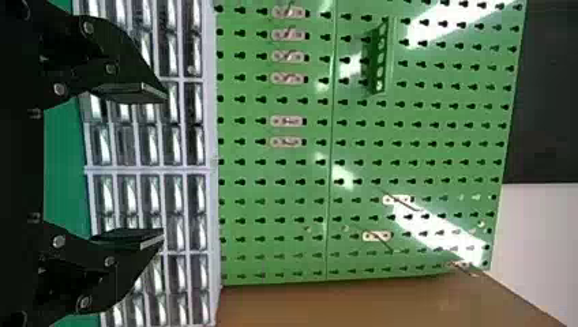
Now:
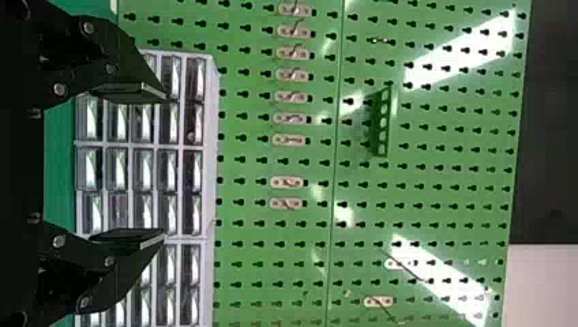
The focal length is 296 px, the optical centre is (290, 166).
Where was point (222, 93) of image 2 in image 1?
[219, 32]
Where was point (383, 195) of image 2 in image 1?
[381, 133]
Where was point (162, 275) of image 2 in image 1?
[171, 206]
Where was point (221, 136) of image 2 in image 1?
[220, 77]
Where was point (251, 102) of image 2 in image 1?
[248, 42]
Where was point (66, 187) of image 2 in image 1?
[72, 118]
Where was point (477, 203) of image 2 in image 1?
[473, 140]
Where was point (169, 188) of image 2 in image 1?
[172, 120]
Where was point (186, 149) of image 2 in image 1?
[186, 81]
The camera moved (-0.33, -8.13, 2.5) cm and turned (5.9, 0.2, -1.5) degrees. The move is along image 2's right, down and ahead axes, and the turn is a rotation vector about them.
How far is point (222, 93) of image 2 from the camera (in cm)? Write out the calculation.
Same point in image 1: (219, 32)
Lens distortion: small
Without the rotation = (219, 32) rotated by (-5.9, -0.2, 1.5) degrees = (224, 65)
Disparity in y = 65 - 93 = -28 px
Pixels from centre = 65 - 166 = -101 px
Depth = (focal length * move down - pixels from centre * move ahead) / disparity = (296 * (-8.13) - (-101) * 2.5) / (-28) = (-2406.48 - (-252.5)) / (-28) = -2153.98 / (-28) = 76.9 cm
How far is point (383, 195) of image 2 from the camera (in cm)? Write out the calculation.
Same point in image 1: (381, 133)
Lens distortion: small
Without the rotation = (381, 133) rotated by (-5.9, -0.2, 1.5) degrees = (380, 166)
Disparity in y = 166 - 195 = -29 px
Pixels from centre = 166 - 166 = 0 px
Depth = (focal length * move down - pixels from centre * move ahead) / disparity = (296 * (-8.13) - 0 * 2.5) / (-29) = (-2406.48 - 0) / (-29) = -2406.48 / (-29) = 83.0 cm
